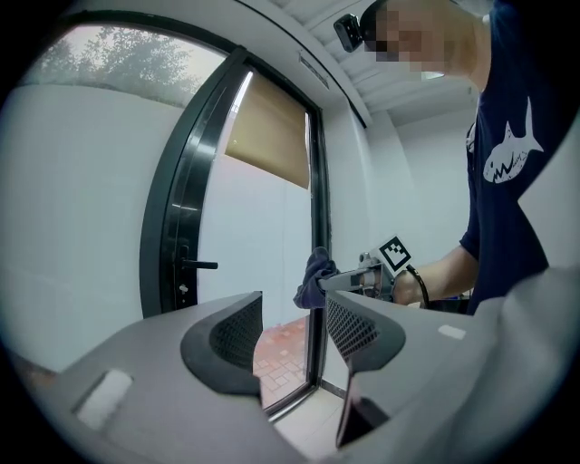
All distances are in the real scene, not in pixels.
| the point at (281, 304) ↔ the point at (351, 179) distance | 95.5 centimeters. |
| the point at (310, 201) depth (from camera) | 95.4 centimeters. |
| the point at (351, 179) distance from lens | 93.5 centimeters. |
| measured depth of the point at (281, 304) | 68.5 centimeters. |
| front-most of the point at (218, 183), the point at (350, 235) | The point at (218, 183). |
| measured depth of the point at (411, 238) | 104.4 centimeters. |
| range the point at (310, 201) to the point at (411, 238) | 104.1 centimeters. |
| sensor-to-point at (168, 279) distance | 32.3 centimeters. |
